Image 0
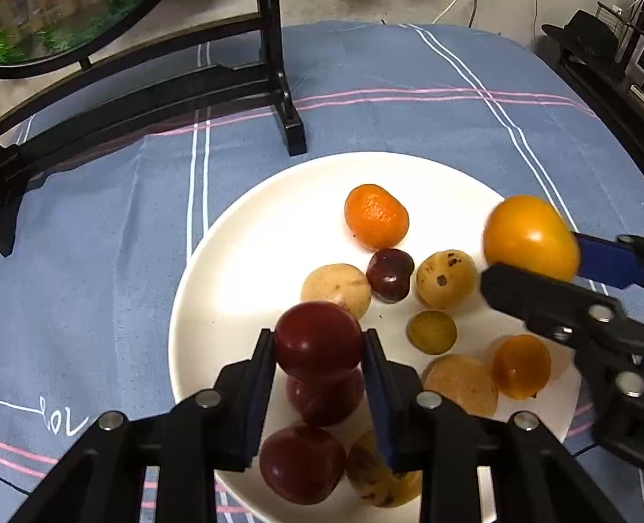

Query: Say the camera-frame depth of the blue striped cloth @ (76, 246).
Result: Its depth is about 22.7 cm.
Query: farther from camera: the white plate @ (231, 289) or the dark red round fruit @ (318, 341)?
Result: The farther one is the white plate.
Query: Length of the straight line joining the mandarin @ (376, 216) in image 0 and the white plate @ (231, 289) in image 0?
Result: Around 9.8 cm.
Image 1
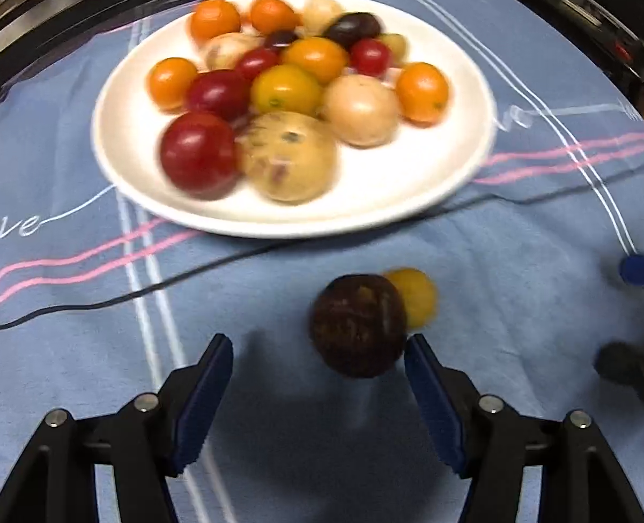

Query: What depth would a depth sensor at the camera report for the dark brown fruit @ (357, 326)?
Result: 11.6 cm.
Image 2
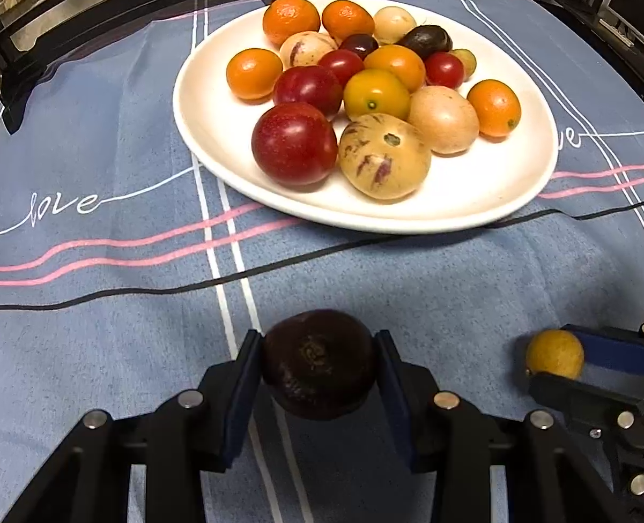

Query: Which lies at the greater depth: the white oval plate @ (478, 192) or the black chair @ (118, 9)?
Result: I'd go with the black chair.
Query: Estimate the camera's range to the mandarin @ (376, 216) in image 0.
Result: Roughly 19.4 cm.
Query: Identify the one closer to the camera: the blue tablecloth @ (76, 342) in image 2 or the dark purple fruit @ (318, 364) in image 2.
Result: The dark purple fruit is in front.
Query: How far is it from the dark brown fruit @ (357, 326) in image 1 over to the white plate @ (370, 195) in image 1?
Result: I get 7.4 cm.
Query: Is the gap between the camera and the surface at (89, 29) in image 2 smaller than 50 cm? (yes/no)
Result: yes
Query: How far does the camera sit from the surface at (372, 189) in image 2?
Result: Roughly 14.8 cm from the viewpoint.
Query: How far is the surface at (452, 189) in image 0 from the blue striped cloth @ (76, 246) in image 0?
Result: About 31.1 cm apart.
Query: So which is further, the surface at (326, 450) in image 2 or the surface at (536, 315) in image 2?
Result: That would be the surface at (536, 315) in image 2.
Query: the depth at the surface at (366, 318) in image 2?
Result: That's 14.9 cm.
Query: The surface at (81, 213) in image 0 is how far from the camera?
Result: 24.3 cm from the camera.
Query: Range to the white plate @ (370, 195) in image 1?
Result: About 16.2 cm.
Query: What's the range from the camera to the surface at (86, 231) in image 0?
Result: It's roughly 23.3 cm from the lens.
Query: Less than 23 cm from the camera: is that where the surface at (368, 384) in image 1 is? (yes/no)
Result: yes
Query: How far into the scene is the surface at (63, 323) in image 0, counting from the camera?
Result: I'd estimate 19.4 cm.
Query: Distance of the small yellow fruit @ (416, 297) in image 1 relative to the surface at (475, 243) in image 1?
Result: Around 5.6 cm, point to point.
